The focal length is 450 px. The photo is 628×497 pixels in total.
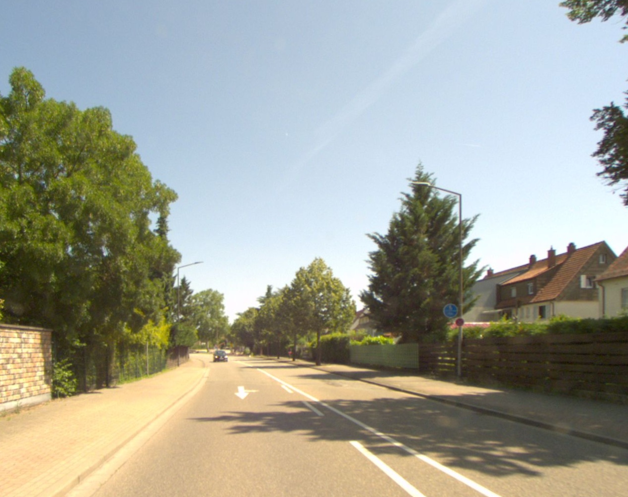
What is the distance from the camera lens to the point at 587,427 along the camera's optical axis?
380 inches

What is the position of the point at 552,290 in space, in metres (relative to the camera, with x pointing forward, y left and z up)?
(49.11, -22.79, -4.63)

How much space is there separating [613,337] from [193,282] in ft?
148

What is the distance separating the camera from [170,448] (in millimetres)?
6823

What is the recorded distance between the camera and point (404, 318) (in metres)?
24.7

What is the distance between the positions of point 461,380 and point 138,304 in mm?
14066

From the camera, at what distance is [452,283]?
24.5m

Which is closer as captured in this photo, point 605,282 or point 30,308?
point 30,308

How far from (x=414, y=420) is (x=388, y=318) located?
14.9m

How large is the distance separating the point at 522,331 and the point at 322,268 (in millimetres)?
22175

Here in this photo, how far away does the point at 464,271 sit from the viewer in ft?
81.8

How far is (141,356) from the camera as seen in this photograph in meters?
22.0

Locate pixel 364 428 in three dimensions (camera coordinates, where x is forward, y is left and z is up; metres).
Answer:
(8.96, -1.01, -3.63)

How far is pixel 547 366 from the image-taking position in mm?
16571

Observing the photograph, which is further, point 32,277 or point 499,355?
point 499,355

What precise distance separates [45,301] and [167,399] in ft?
15.6

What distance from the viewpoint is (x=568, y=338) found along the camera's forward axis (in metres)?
14.8

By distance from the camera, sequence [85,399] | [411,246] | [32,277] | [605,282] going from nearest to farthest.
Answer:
[32,277] < [85,399] < [411,246] < [605,282]

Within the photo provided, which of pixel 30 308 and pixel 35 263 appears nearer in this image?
pixel 35 263

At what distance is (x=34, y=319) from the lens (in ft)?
39.7

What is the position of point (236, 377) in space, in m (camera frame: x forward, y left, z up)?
(24.85, 4.52, -7.31)

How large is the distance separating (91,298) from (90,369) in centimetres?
307

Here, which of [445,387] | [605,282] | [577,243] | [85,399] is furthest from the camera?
[577,243]
